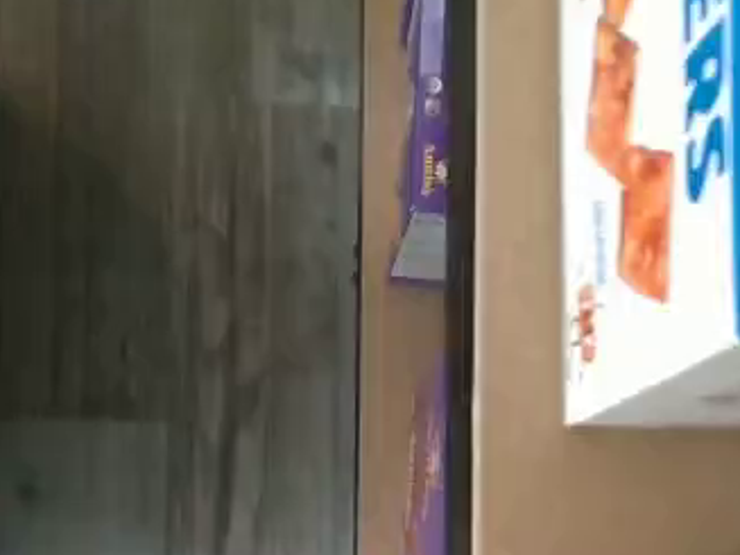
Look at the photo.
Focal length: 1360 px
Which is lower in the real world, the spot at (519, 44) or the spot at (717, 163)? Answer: The spot at (519, 44).
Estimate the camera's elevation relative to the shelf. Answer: About 32.0 cm.
